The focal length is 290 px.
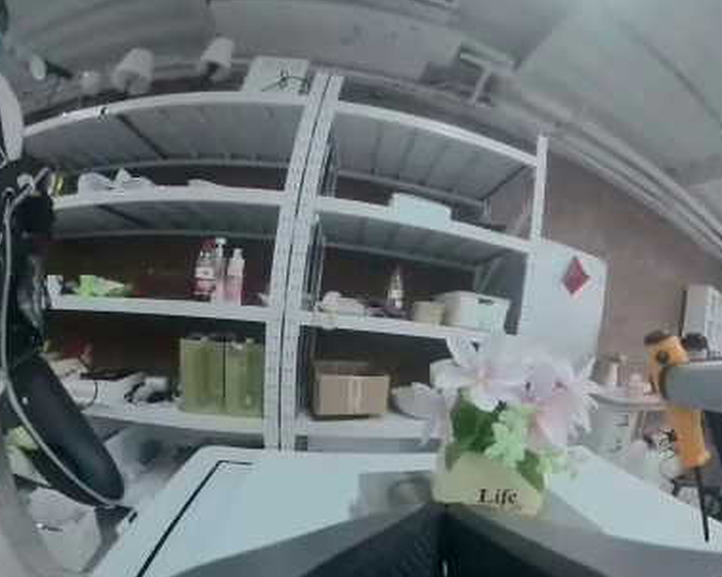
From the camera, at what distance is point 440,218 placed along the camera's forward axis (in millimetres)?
1132

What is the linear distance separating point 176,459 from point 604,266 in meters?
2.438

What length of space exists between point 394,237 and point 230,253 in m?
0.933

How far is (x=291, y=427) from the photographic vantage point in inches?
40.30

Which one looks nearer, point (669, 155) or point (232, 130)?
point (232, 130)

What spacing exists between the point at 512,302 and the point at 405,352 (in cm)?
72.4

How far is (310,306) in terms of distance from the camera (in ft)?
4.199

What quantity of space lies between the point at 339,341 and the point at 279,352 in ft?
2.153

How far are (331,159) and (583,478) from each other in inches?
70.34

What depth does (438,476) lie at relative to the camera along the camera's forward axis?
246 mm

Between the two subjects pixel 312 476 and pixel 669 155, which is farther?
pixel 669 155

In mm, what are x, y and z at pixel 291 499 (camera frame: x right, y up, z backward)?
(-106, -266, -317)

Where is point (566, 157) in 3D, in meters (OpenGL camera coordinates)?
(1.541, 1.153, -1.942)

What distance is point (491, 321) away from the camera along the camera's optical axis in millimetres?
1102

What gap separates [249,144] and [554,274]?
1.666 m

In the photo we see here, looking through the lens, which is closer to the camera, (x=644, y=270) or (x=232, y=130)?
(x=232, y=130)

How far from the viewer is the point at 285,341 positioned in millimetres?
1056

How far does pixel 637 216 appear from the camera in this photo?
1971 millimetres

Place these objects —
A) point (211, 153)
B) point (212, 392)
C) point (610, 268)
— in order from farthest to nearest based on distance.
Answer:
point (610, 268) → point (211, 153) → point (212, 392)

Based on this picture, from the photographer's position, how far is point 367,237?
4.854ft

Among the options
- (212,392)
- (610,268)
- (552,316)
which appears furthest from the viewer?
(610,268)

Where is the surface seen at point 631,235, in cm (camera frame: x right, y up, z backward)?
(233.2, 63.7, -193.6)

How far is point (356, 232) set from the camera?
1397 mm
